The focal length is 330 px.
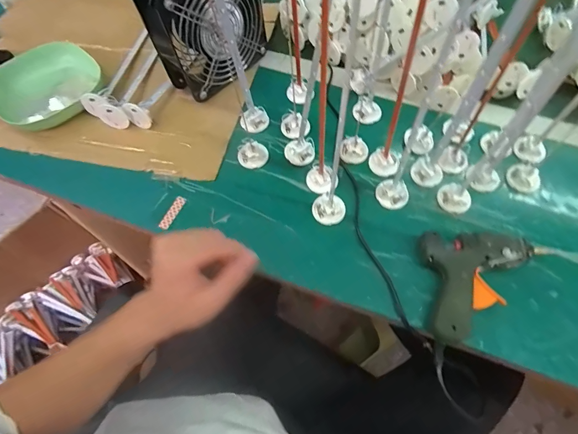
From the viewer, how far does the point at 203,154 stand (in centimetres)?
45.1

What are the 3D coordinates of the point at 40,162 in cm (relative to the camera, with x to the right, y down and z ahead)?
(-32.8, -7.2, 46.5)

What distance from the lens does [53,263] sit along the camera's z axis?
3.307 ft

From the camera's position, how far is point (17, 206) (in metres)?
1.354

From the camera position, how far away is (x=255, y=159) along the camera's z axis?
1.421ft

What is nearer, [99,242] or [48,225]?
[48,225]

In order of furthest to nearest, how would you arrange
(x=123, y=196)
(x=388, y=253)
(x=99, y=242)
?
(x=99, y=242), (x=123, y=196), (x=388, y=253)

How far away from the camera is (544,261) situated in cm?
35.1

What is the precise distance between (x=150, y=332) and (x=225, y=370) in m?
0.322

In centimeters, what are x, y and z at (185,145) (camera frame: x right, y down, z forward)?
(-13.9, -9.7, 46.4)

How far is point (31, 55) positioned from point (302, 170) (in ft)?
1.473

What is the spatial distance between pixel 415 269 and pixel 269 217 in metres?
0.179

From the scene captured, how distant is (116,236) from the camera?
1085mm

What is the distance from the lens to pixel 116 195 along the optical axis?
0.429m

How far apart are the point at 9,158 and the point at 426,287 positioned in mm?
558

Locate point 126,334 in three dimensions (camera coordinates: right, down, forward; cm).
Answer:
(-15.8, 11.5, 33.9)

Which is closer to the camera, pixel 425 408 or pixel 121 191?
pixel 121 191

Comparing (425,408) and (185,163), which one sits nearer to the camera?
(185,163)

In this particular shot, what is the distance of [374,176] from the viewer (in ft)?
1.368

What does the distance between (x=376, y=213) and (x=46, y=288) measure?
1048mm

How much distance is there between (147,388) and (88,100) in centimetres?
45.2

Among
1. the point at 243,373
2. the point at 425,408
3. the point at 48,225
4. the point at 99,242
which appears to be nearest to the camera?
the point at 425,408

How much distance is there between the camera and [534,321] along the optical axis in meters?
0.325
